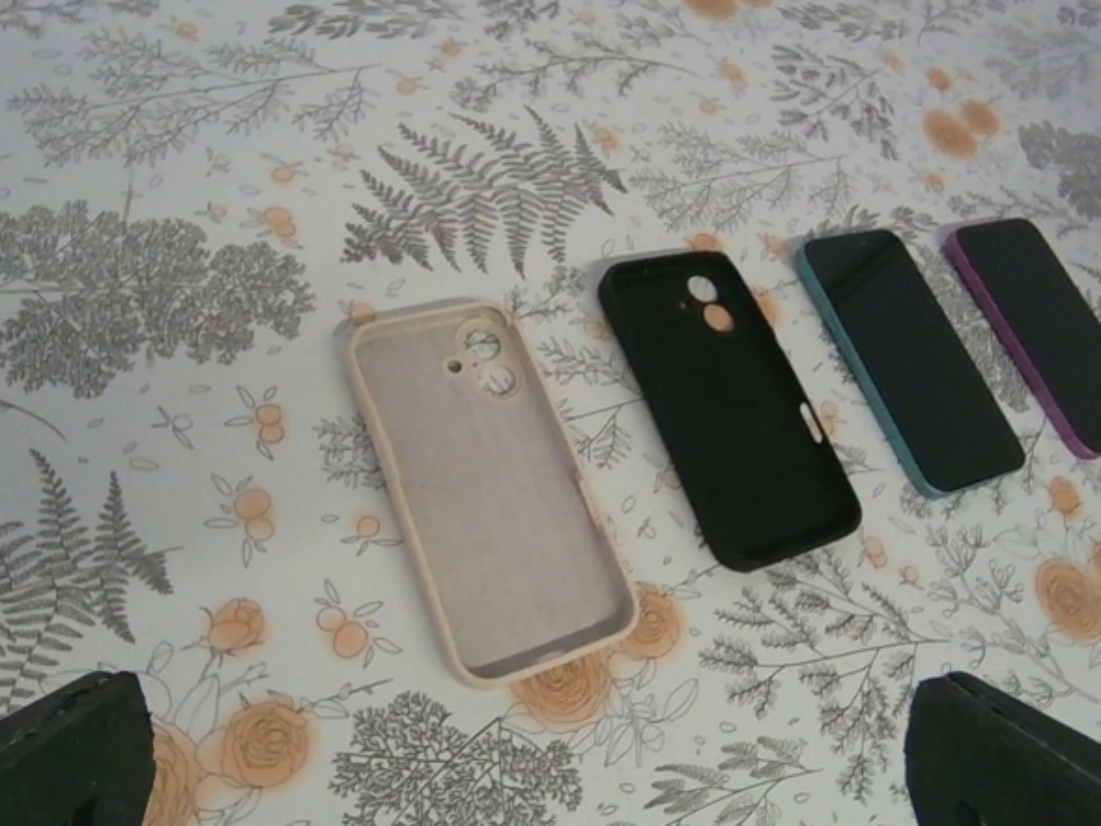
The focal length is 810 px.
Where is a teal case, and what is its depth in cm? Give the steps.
Position in the image: (907, 359)
Endpoints: (839, 236), (977, 483)
Span in the image = √((977 − 839)² + (483 − 236)²) = 283 px
Physical span ≈ 14.4 cm
Distance = focal length × physical span ÷ span in the image = 810 × 14.4 ÷ 283 = 41.2 cm
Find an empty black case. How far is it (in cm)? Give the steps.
Position in the image: (731, 406)
Endpoints: (664, 256), (796, 553)
Span in the image = √((796 − 664)² + (553 − 256)²) = 325 px
Physical span ≈ 15.2 cm
Distance = focal length × physical span ÷ span in the image = 810 × 15.2 ÷ 325 = 37.9 cm
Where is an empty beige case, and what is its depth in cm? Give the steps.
Position in the image: (486, 486)
Endpoints: (427, 305), (556, 666)
Span in the image = √((556 − 427)² + (666 − 305)²) = 383 px
Physical span ≈ 15.6 cm
Distance = focal length × physical span ÷ span in the image = 810 × 15.6 ÷ 383 = 33.0 cm
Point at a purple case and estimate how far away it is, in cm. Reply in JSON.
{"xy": [1053, 333], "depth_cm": 44.7}
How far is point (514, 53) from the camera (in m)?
0.44
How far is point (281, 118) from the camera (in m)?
0.38
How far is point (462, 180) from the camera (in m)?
0.39
